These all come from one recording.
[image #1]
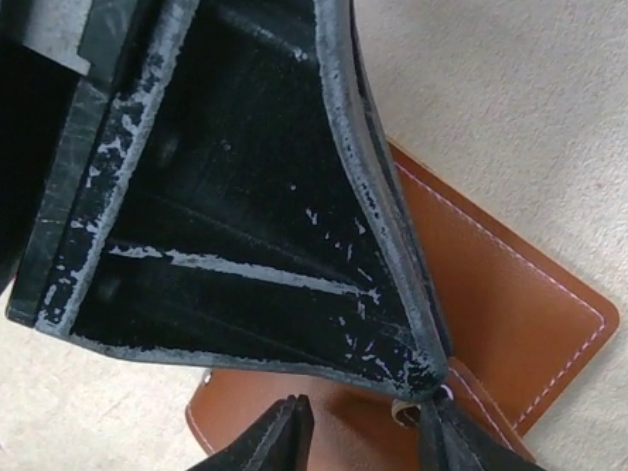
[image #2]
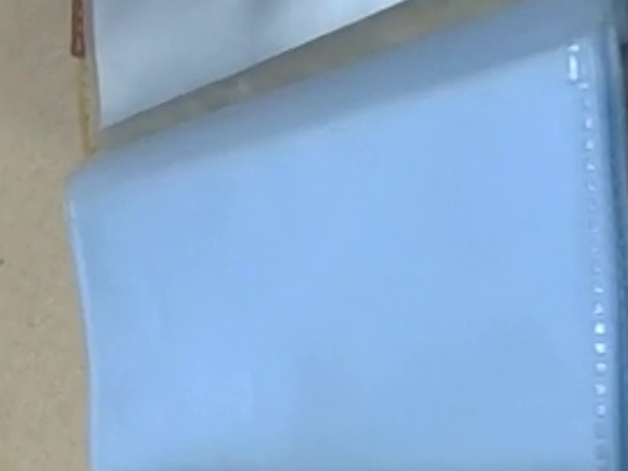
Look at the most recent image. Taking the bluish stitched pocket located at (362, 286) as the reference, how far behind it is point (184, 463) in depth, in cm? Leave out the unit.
2.0

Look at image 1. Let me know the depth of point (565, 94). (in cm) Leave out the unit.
13.8

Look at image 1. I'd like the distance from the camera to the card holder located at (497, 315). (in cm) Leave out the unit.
14.1

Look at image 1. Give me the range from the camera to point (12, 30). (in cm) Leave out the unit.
6.8

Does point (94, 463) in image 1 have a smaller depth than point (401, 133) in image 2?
no

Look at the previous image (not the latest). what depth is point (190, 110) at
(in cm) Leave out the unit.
9.1

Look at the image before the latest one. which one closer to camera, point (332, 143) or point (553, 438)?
point (332, 143)

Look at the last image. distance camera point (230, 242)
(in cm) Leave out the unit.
14.7

